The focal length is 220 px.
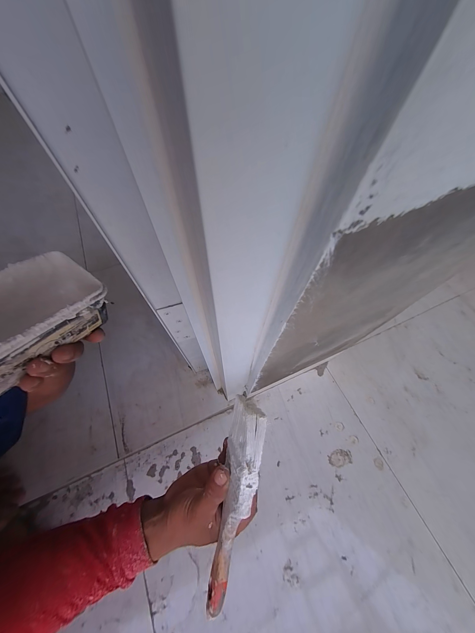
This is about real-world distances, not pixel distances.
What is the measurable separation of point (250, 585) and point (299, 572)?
88 millimetres

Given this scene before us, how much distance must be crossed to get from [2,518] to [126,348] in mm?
333

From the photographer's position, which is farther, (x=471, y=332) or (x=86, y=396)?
(x=471, y=332)

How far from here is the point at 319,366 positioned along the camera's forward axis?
54.5 centimetres

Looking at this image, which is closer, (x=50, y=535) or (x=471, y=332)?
(x=50, y=535)

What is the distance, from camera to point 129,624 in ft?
1.14

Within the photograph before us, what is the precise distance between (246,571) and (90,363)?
1.698 feet

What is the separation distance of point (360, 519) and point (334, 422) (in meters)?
0.17

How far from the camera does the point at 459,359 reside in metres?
0.56

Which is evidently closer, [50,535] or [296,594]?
[50,535]

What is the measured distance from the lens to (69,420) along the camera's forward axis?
0.46m

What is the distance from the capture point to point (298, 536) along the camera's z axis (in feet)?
1.31

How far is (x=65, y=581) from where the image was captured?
0.23 m

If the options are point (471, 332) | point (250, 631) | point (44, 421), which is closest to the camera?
point (250, 631)

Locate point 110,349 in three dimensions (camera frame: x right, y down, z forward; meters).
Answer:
(-0.313, 0.081, 0.531)

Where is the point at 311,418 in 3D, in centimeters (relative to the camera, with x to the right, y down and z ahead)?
(16.8, 23.2, 49.1)

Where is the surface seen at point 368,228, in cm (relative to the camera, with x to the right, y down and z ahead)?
(4.4, -2.9, 7.3)

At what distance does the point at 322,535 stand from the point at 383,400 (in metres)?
0.30

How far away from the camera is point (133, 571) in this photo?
0.23 meters

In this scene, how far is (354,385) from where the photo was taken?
52.7 centimetres

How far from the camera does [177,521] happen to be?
0.23 meters

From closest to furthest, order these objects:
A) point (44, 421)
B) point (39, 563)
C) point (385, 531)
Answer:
1. point (39, 563)
2. point (385, 531)
3. point (44, 421)

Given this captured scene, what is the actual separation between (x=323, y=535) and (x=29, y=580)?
43.5 cm
